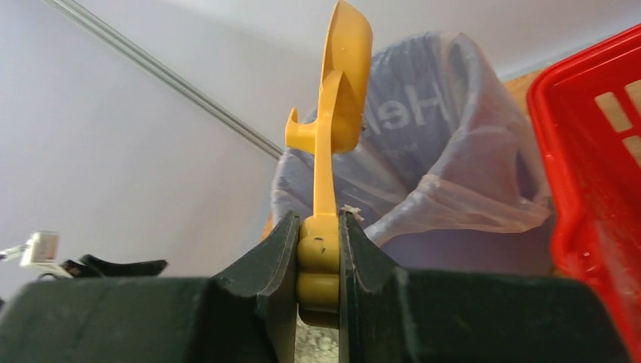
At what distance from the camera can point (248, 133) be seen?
1.029 m

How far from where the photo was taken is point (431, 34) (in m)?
0.302

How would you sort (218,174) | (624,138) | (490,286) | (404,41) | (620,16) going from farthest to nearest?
1. (218,174)
2. (620,16)
3. (404,41)
4. (624,138)
5. (490,286)

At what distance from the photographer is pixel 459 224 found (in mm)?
226

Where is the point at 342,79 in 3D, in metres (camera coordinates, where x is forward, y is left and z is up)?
(0.198, -0.015, 0.061)

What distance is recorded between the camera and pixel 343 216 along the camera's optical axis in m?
0.131

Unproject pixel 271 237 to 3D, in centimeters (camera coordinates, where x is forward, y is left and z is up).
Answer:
(10.7, 1.5, -1.9)

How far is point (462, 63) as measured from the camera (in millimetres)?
259

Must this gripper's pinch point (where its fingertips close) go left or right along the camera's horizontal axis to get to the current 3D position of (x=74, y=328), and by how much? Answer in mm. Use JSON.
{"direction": "left", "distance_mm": 24}

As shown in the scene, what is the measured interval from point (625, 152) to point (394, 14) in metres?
0.427

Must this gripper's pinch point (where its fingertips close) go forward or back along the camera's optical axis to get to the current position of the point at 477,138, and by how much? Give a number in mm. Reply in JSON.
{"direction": "forward", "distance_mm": 61}

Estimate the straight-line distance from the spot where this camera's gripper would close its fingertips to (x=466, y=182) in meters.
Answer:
0.120

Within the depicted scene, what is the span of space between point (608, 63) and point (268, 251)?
251 millimetres

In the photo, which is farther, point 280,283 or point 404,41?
point 404,41

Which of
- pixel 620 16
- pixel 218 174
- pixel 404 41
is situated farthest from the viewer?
pixel 218 174

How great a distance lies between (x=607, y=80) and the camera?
0.706 feet

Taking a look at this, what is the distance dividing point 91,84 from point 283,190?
27.65 inches

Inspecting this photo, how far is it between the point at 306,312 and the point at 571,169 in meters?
0.174

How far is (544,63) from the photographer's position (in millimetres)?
533

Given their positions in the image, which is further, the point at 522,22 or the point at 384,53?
the point at 522,22

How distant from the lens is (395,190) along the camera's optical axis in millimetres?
418

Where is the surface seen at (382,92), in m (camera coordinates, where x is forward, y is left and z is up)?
(0.395, -0.080, 0.106)

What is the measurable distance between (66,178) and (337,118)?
2.567ft

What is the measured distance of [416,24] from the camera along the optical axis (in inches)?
22.29

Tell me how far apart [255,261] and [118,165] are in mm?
855

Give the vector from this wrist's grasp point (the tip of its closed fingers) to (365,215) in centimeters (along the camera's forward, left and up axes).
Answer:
(25.3, -6.0, -2.7)

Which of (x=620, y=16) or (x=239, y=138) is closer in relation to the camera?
(x=620, y=16)
